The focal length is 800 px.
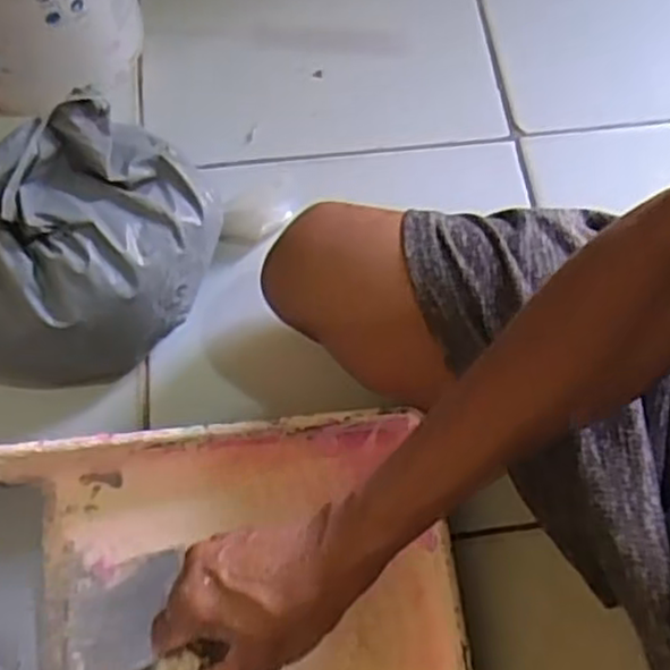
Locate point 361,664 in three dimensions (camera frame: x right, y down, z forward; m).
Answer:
(0.018, 0.201, 0.514)

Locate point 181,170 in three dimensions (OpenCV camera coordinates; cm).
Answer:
(-11.2, -12.4, 58.7)

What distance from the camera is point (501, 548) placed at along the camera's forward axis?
1.842 feet

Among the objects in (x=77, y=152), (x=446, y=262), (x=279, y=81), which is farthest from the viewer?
(x=279, y=81)

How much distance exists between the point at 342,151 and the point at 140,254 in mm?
212

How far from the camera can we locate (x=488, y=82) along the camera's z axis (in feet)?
2.341

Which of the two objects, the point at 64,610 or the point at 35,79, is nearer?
the point at 64,610

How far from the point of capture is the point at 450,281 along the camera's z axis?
0.475m

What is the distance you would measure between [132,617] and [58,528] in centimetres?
7.5

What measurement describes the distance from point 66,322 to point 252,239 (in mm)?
162

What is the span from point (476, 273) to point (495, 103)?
0.956 feet

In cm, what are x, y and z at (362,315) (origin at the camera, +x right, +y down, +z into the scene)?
(1.8, -1.4, 50.6)

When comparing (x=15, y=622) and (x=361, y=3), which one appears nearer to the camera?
(x=15, y=622)

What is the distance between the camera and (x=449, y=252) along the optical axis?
0.484m

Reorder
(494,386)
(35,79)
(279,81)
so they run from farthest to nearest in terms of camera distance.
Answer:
(279,81)
(35,79)
(494,386)

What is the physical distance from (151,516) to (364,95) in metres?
0.397

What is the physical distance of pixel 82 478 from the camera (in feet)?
1.794

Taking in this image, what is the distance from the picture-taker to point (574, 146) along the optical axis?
2.261 feet

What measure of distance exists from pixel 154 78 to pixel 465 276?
376mm

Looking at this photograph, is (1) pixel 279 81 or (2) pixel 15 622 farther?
(1) pixel 279 81

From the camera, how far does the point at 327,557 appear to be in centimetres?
40.2

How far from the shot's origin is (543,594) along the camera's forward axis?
21.92 inches

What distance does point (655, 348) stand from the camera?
364 millimetres
